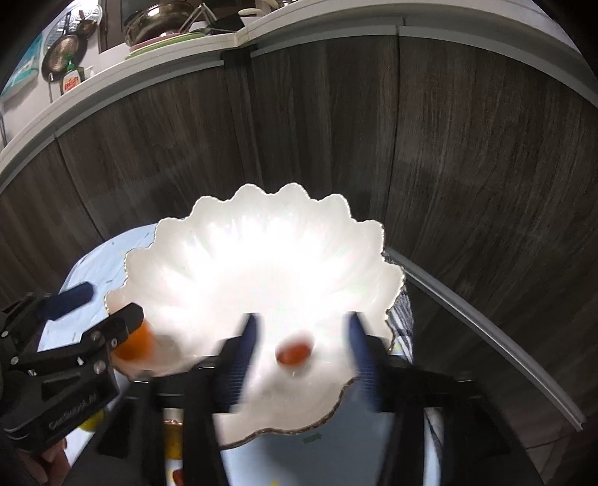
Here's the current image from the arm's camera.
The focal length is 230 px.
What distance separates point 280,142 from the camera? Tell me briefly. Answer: Maybe 44.2cm.
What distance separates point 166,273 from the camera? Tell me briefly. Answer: Maybe 24.9cm.
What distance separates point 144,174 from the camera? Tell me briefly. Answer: Maybe 39.1cm.
